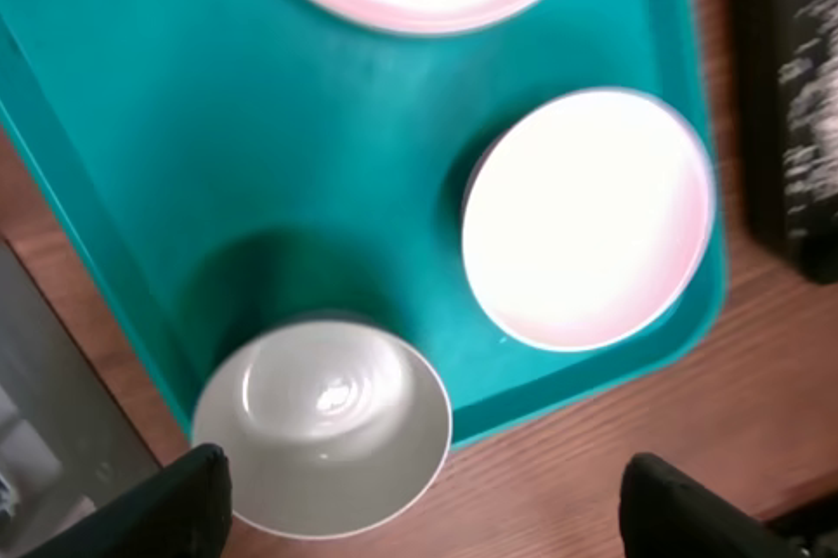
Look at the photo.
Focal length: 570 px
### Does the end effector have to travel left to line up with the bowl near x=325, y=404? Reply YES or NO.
YES

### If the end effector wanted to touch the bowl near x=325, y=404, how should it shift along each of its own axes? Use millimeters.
56 to the left, 127 down, 175 forward

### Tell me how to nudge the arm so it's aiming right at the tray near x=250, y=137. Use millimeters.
82 to the left, 14 up

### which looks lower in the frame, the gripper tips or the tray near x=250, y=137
the gripper tips

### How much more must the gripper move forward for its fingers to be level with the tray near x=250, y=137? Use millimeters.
191

